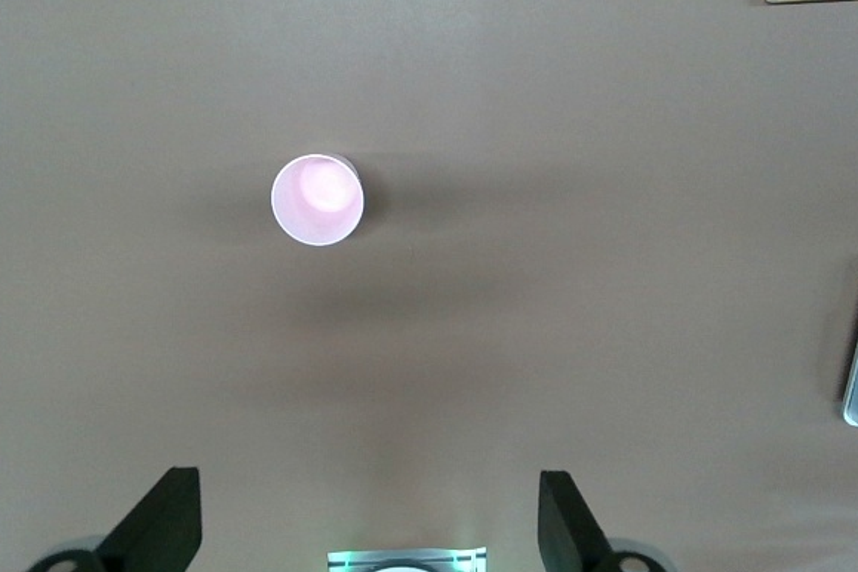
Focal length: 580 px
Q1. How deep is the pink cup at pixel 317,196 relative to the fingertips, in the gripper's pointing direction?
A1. 386 millimeters

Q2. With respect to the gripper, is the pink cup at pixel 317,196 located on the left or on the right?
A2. Left

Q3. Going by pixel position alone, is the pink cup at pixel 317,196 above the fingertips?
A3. Yes

